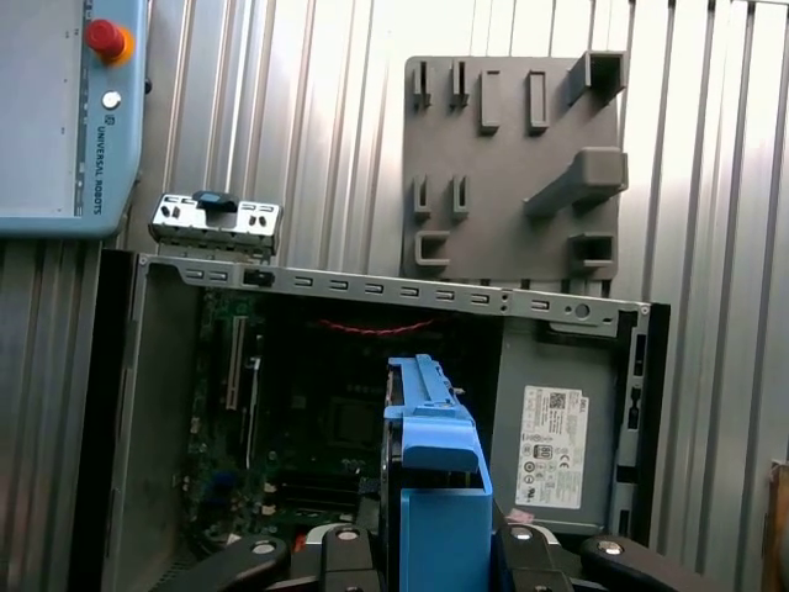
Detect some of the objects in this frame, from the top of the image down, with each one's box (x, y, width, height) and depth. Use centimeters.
- gray plastic fixture plate: [403, 52, 223, 229], 47.1 cm
- silver metal bracket: [149, 191, 132, 69], 34.3 cm

